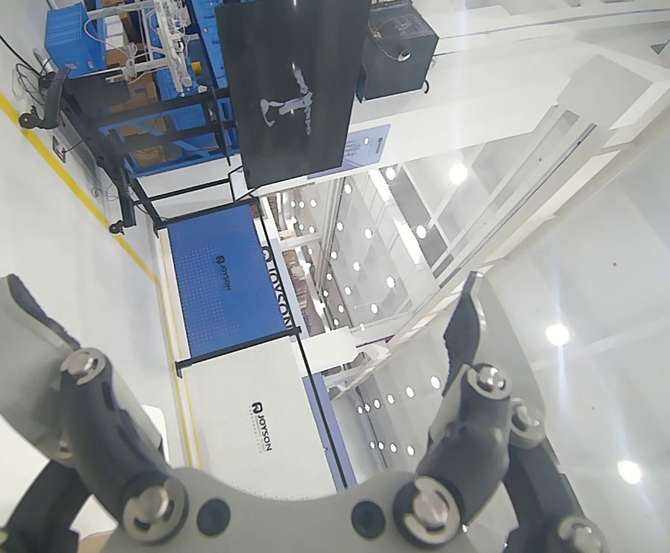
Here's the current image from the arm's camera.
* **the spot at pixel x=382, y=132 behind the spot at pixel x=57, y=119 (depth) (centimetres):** 175
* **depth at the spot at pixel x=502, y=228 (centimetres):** 504
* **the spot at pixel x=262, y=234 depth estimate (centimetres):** 372
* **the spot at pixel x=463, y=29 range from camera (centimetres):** 311
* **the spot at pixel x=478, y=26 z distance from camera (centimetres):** 312
